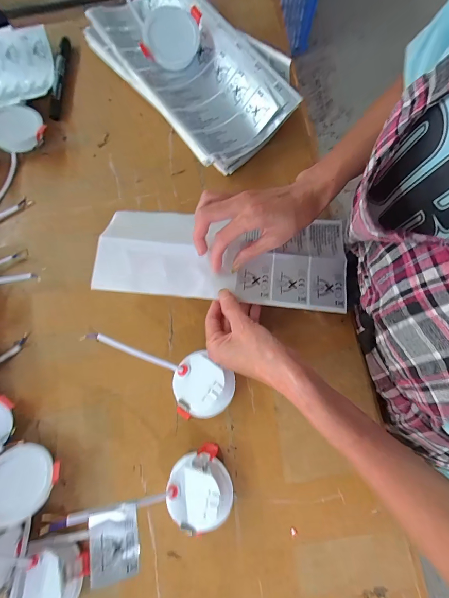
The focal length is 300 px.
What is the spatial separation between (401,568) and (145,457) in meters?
0.29

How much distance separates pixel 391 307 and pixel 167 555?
0.34 meters

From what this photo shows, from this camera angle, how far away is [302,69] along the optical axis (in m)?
1.35

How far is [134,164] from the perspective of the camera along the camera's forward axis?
1.377 feet

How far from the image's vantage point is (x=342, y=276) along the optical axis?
13.68 inches

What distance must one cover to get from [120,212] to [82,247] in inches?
2.78

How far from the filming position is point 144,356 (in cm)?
31.8

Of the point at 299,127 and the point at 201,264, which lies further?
the point at 299,127

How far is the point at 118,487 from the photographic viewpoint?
1.103 feet

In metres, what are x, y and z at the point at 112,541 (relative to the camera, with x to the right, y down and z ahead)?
(-0.100, 0.216, 0.264)

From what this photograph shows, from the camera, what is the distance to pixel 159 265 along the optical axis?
0.35 m

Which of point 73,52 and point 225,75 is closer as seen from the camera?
point 225,75

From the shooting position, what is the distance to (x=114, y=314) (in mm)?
381

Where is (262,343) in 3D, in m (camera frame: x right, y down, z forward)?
(0.035, 0.041, 0.271)

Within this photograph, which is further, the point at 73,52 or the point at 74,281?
the point at 73,52

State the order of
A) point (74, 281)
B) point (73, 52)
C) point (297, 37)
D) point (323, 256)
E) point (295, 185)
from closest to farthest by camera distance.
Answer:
point (295, 185) < point (323, 256) < point (74, 281) < point (73, 52) < point (297, 37)

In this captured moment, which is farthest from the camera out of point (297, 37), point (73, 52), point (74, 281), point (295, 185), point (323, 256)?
point (297, 37)

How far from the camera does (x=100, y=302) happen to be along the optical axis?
0.38m

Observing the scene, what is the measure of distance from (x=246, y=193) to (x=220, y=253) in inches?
2.70

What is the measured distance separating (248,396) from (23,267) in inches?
13.26

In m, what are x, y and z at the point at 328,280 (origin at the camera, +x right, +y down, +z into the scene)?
(0.121, -0.022, 0.346)

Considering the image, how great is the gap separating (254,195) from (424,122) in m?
0.15

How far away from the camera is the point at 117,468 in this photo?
34.1cm
